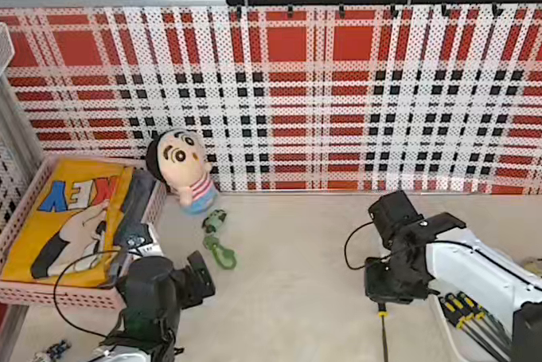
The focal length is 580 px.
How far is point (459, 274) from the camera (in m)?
0.711
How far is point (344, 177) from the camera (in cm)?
127.5
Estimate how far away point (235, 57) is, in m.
1.035
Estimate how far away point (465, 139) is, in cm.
119.3
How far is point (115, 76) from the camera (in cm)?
106.2
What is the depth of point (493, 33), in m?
1.002
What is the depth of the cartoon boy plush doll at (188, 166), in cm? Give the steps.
Opposite edges: (156, 134), (219, 197)
Real span ≈ 17.6 cm
Apparent span = √((219 − 156)² + (197 − 134)²) = 89 px
Distance = focal length × real span / apparent span = 580 × 17.6 / 89 = 114.7 cm
